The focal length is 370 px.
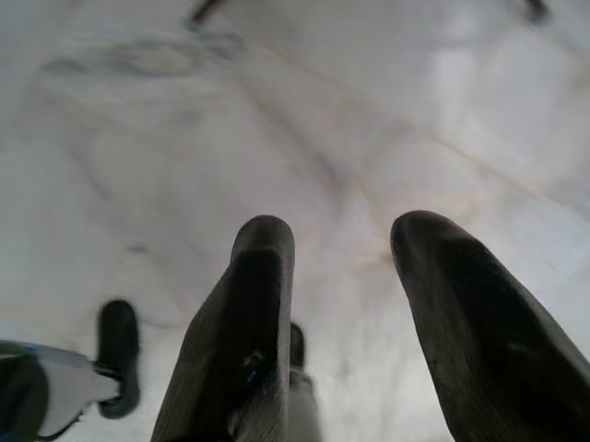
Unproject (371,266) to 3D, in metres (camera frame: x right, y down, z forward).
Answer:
(0.129, 0.083, 0.637)

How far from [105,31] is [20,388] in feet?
2.555

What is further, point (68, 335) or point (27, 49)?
point (27, 49)

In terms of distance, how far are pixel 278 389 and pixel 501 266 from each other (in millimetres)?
48

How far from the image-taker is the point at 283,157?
0.660 meters

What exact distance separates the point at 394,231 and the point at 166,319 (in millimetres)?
611

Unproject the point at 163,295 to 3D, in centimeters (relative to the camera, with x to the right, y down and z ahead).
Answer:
(-22.6, 13.3, 63.9)

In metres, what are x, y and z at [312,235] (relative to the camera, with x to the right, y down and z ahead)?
(0.029, 0.030, 0.646)

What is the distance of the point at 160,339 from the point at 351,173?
434mm

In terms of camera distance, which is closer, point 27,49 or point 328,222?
point 328,222

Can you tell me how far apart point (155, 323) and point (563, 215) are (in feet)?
2.366

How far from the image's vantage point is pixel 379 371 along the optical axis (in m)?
0.622

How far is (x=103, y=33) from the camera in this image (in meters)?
0.829

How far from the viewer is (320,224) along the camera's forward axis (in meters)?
0.647

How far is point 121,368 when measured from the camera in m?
0.602

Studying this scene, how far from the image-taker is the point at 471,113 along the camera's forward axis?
0.660 metres

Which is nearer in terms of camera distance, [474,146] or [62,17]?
[474,146]

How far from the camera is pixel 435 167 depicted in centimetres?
64.7

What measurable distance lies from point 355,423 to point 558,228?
475 millimetres

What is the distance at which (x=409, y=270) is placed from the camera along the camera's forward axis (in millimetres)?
87

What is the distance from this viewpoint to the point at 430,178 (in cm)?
64.5
